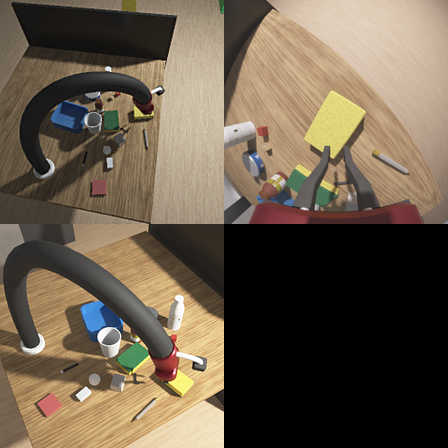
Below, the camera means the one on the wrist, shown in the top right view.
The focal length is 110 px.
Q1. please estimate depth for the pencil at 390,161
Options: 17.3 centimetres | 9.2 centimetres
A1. 17.3 centimetres

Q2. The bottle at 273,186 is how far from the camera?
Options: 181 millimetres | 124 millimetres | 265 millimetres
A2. 181 millimetres

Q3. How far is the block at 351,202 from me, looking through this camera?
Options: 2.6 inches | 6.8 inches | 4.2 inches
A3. 6.8 inches

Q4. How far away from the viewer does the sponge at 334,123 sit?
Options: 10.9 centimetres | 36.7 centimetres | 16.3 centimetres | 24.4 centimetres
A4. 16.3 centimetres

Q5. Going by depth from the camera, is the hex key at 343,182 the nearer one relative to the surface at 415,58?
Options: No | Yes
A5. Yes

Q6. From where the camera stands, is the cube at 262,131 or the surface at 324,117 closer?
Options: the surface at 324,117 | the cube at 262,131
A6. the surface at 324,117

